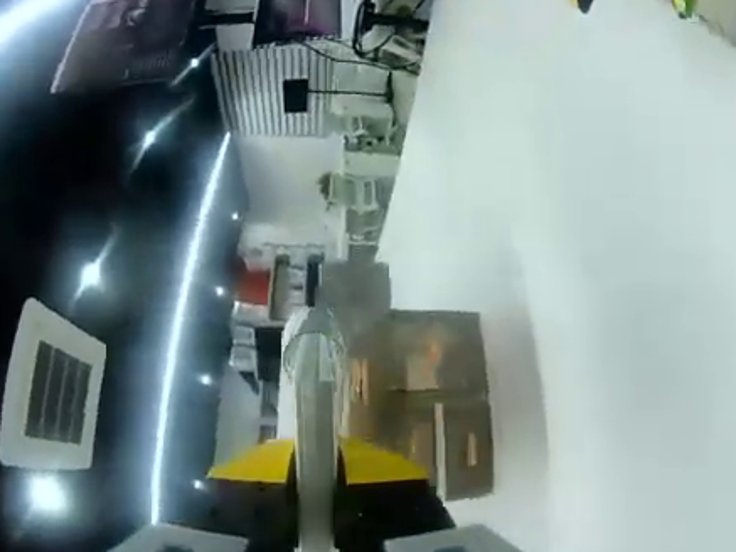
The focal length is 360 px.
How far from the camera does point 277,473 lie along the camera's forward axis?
0.082 m

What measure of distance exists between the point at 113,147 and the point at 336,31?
9.485ft

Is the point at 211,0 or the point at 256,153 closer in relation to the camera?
the point at 211,0

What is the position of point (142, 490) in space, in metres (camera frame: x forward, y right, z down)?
(2.668, -2.269, 2.308)

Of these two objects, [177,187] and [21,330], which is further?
[177,187]

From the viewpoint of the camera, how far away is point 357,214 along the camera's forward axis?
13.015 ft

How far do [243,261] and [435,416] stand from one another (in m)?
5.893

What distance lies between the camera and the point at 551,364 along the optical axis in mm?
285

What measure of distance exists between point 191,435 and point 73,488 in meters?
2.490

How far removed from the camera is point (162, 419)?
2.921 meters

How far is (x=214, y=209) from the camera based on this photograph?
16.819 ft

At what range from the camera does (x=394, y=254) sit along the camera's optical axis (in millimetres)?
986

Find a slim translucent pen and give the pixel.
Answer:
(312, 386)

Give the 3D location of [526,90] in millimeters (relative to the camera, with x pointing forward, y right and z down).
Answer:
(309, 172, -190)

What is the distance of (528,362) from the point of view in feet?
1.063

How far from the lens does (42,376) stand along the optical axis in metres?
1.268

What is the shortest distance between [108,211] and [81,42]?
2.536 meters

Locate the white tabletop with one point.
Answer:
(644, 266)

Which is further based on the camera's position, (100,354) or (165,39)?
(100,354)
